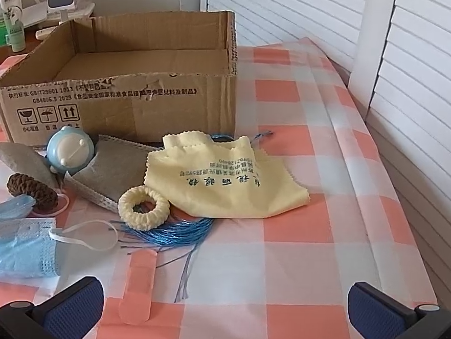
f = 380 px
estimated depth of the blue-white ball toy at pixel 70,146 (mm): 315
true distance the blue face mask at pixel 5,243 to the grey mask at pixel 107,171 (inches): 4
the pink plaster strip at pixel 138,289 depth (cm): 25
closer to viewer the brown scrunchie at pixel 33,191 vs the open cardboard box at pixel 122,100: brown scrunchie
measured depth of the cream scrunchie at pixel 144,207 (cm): 31
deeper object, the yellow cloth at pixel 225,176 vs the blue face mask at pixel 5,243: yellow cloth
